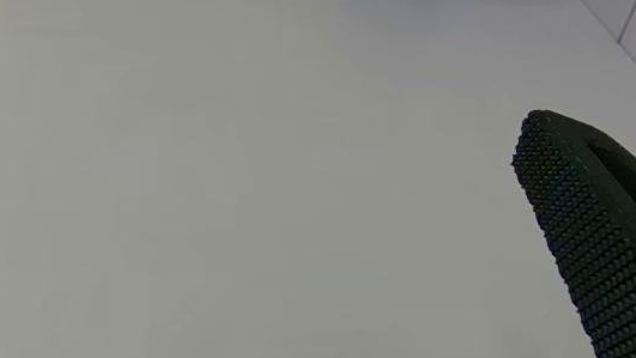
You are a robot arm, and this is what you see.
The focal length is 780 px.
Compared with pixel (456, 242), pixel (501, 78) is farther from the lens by 11.2 cm.
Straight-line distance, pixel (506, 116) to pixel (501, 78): 3.8 cm.
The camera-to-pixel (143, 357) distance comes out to 25.6 cm.
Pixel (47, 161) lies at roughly 32.8 cm from the camera.
